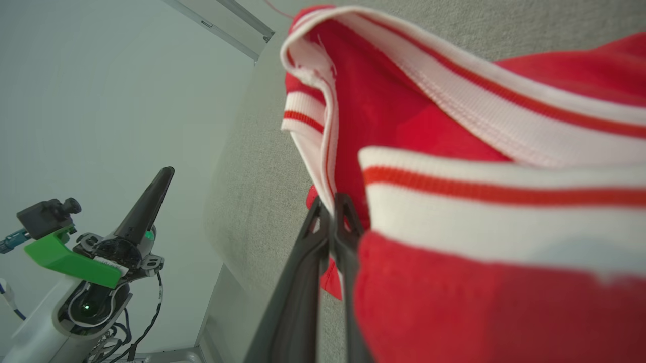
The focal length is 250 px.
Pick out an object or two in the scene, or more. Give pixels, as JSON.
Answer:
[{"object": "garment", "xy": [453, 126]}]

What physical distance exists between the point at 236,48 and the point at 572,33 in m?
0.984

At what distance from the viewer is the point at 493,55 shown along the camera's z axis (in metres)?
0.144

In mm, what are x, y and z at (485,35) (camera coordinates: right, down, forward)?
(101, -90, 151)

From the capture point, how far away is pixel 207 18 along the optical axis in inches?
32.51

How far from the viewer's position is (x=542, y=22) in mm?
128

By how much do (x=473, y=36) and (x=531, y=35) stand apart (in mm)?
34

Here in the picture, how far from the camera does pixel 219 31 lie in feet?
2.799

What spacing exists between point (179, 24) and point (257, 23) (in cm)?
25.8

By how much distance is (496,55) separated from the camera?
14.2cm

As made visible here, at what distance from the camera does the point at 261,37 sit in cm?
93.5

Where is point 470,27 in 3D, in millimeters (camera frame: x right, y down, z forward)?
(96, -99, 161)

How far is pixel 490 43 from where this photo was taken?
0.148 m

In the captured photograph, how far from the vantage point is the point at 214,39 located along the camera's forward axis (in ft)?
2.801
